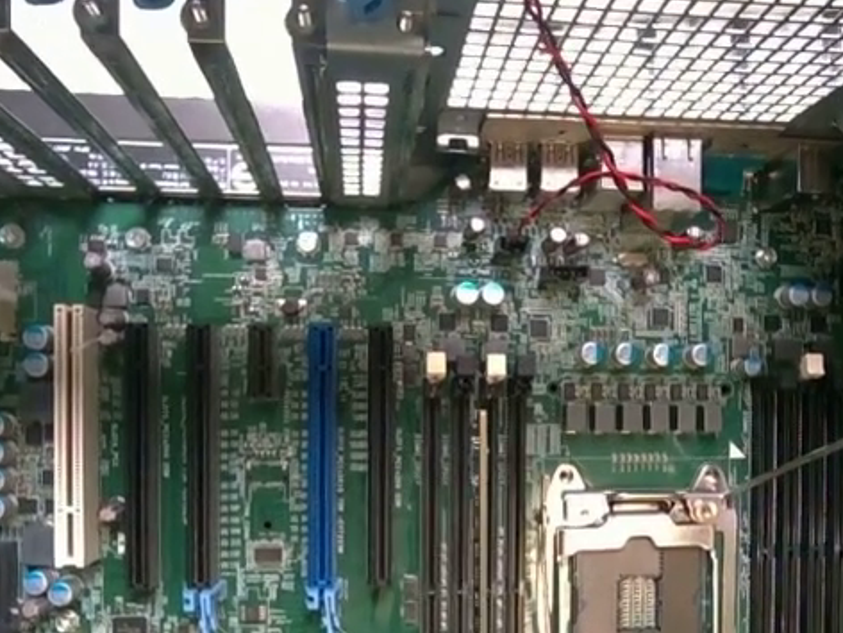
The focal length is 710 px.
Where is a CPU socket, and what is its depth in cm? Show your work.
Position in the image: (636, 571)
Edge pixels: (534, 598), (736, 601)
Apparent size = sqrt((736 - 534)^2 + (601 - 598)^2) = 202 px
True size: about 7.8 cm
Depth = focal length * true size / apparent size = 710 * 7.8 / 202 = 27.4 cm
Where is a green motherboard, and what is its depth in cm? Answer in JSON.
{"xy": [633, 344], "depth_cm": 26.1}
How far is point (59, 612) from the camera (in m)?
0.242
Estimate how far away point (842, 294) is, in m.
0.269
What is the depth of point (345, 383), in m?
0.251
